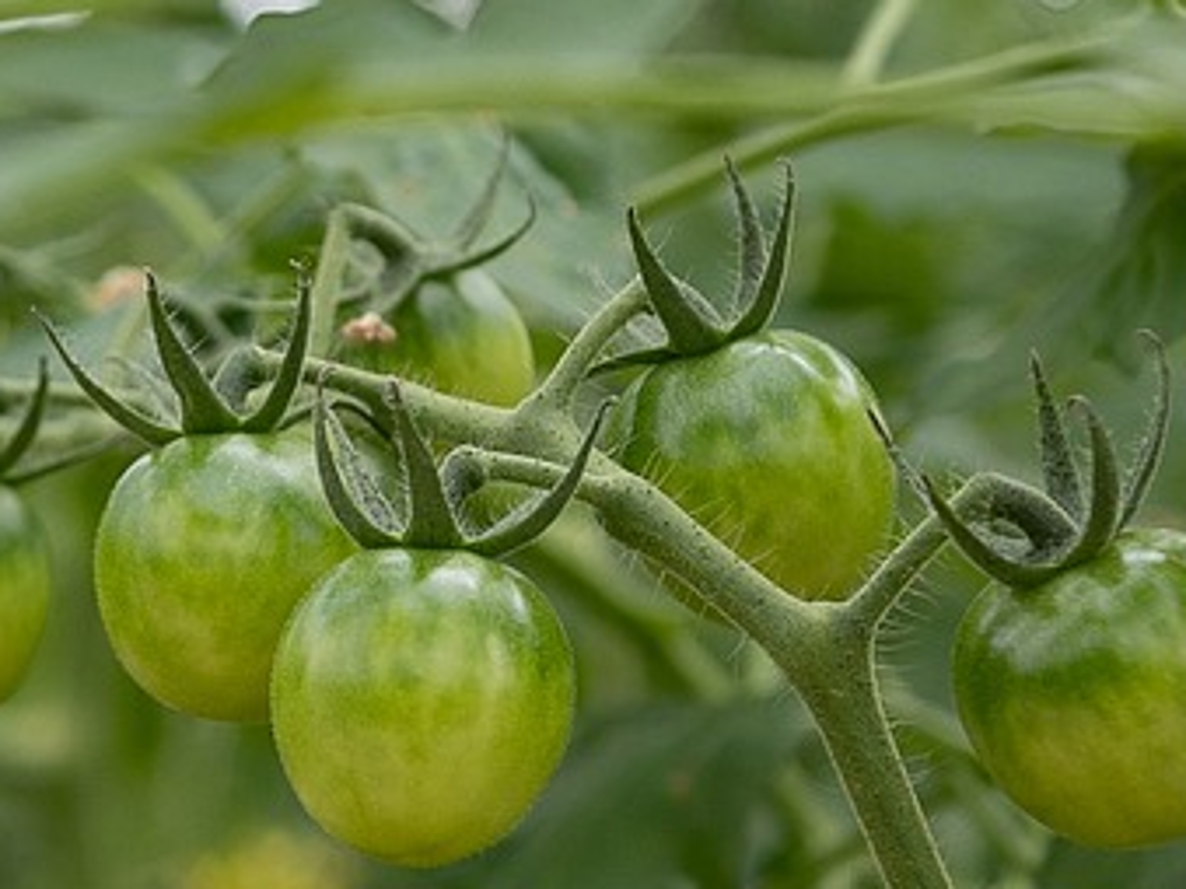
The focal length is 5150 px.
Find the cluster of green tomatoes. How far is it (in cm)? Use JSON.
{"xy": [446, 610], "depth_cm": 47.7}
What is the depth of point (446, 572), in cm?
47.9
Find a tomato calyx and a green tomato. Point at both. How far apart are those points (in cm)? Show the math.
Tomato calyx: at (428, 481), depth ≈ 48.4 cm
Green tomato: at (1107, 691), depth ≈ 48.4 cm
Difference across the image ≈ 6.7 cm
Depth difference = 48.4 - 48.4 = 0.0 cm
Total distance = √(difference across the image² + depth difference²) = √(6.7² + 0.0²) = 6.7 cm
